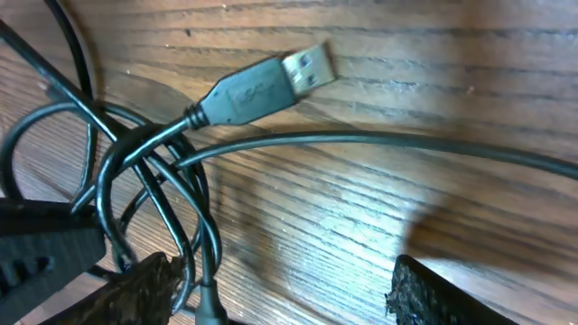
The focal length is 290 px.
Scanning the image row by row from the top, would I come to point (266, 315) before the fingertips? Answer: no
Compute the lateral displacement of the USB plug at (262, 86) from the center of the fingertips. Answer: 8 mm left
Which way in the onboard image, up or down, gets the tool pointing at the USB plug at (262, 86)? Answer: up
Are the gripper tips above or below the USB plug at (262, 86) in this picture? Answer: below
